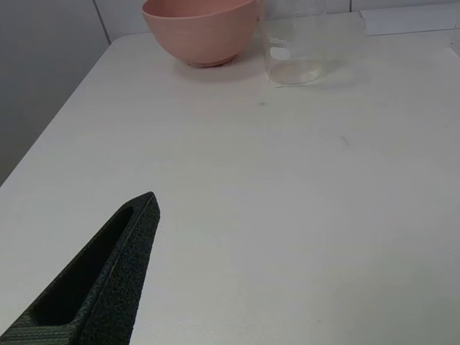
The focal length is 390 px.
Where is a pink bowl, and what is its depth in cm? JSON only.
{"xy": [201, 28], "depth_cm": 44.8}
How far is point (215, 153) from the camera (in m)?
0.369
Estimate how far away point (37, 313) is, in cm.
7.5
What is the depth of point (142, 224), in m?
0.107
